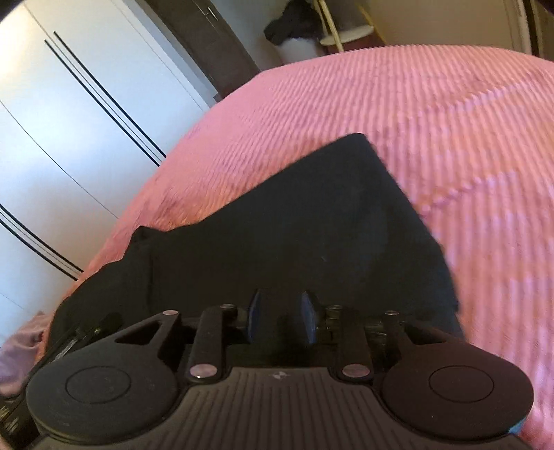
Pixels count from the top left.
Is the point at [412, 96] more distant from the camera than 70 centimetres?

no

Is the point at [184, 267] more distant from the camera than 40 centimetres?

no

Is the point at [281, 38] more distant from the camera than 80 centimetres?

yes

Is the point at [458, 306] more distant from the camera than 20 centimetres?

no

Is the point at [158, 184] more distant from the camera than 90 centimetres?

no

Is the point at [110, 75] more distant from the camera than 40 centimetres?

yes

